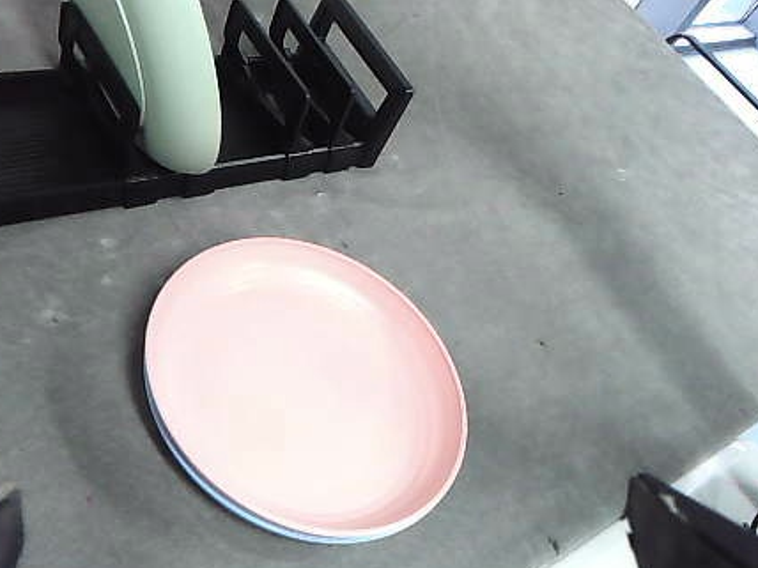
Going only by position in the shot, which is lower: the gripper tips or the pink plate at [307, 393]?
the gripper tips
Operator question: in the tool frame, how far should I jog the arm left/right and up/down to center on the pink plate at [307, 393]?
left by 13 mm and down by 150 mm
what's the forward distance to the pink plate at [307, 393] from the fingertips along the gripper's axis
339 mm
